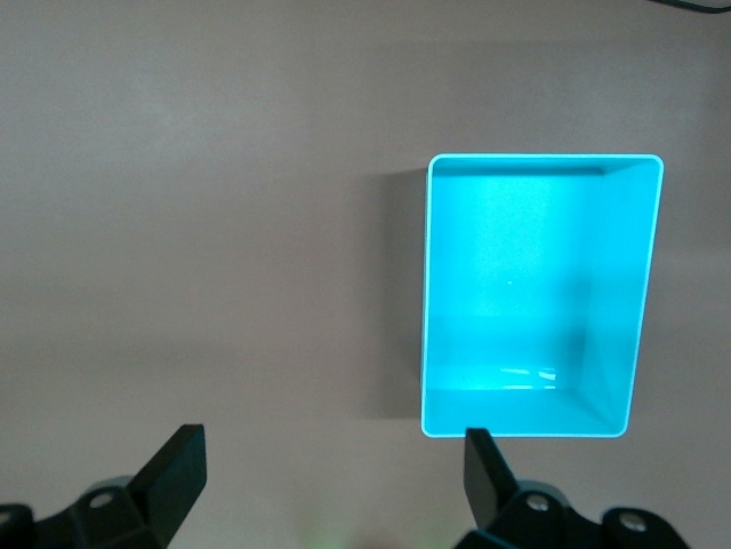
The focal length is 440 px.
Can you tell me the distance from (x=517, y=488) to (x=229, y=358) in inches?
21.28

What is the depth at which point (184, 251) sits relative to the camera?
1.880ft

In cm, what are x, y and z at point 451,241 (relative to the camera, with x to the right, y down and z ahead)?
(10.6, -4.4, 56.6)

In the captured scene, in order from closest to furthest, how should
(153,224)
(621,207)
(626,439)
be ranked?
(621,207) < (153,224) < (626,439)

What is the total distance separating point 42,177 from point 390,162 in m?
0.442

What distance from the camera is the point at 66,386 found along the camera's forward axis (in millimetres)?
613

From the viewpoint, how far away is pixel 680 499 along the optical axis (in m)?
0.631

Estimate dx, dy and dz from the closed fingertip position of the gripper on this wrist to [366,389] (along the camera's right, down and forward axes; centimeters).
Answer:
(0.8, 9.5, 44.3)

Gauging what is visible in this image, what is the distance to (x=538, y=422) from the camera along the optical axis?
0.530 m

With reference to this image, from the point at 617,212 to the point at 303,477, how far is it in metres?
0.547

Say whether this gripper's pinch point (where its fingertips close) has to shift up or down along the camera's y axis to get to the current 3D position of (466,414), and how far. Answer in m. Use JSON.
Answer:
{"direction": "down", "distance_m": 0.112}

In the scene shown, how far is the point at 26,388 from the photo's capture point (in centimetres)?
61.5

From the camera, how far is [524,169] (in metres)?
0.544

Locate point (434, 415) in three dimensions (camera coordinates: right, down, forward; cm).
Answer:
(8.2, 17.3, 54.7)

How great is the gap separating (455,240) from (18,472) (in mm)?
709

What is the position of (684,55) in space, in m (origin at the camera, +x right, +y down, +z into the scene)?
(0.373, -0.260, 0.517)

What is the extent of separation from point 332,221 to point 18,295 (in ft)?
1.431

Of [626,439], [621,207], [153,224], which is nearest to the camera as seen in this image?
[621,207]

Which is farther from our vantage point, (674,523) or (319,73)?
(674,523)

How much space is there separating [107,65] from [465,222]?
0.478m

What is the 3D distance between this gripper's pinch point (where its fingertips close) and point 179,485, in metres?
0.057

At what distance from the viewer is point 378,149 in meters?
0.544

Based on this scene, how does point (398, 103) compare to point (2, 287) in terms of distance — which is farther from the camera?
point (2, 287)

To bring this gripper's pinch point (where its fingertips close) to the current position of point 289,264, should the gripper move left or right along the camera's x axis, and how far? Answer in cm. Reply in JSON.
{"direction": "left", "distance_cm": 9.2}

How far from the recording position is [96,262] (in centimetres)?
57.8

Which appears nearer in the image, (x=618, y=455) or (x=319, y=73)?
(x=319, y=73)

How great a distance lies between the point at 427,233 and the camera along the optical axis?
47.8 centimetres
